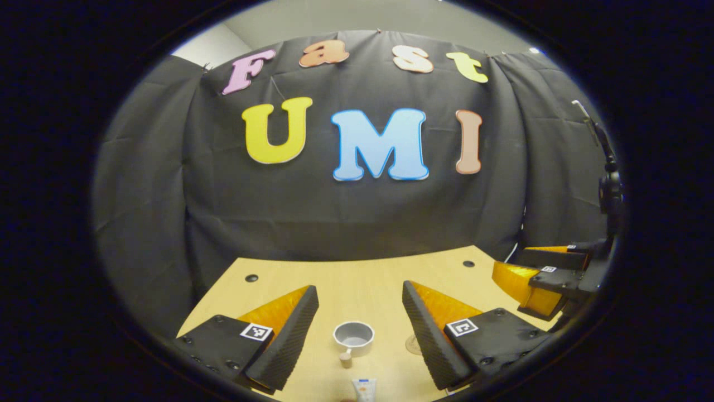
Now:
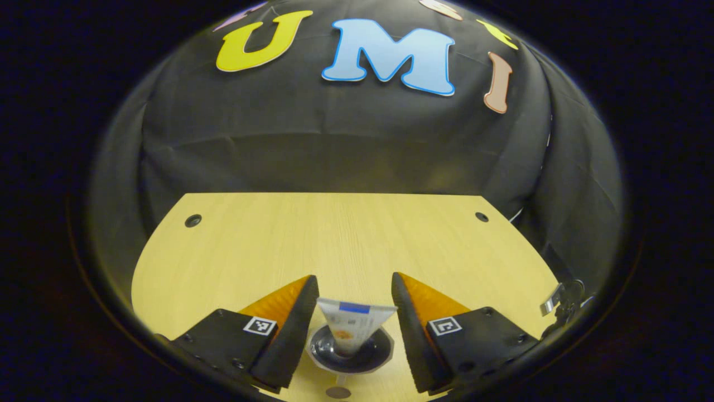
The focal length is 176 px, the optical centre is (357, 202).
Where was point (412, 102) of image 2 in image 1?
[398, 191]
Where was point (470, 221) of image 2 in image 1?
[457, 269]
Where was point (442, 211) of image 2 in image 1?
[434, 267]
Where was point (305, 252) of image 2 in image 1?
[335, 301]
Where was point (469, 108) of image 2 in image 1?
[445, 179]
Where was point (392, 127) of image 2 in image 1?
[388, 210]
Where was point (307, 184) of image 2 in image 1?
[331, 256]
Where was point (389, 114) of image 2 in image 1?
[384, 201]
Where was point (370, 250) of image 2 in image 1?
[377, 298]
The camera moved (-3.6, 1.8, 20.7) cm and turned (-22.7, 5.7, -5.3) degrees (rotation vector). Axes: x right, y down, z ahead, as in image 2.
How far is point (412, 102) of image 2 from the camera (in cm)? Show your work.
Same point in image 1: (398, 191)
Lens distortion: too large to triangulate
Depth ≈ 40.9 cm
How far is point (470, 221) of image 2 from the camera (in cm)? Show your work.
Same point in image 1: (457, 269)
Lens distortion: too large to triangulate
Depth ≈ 45.7 cm
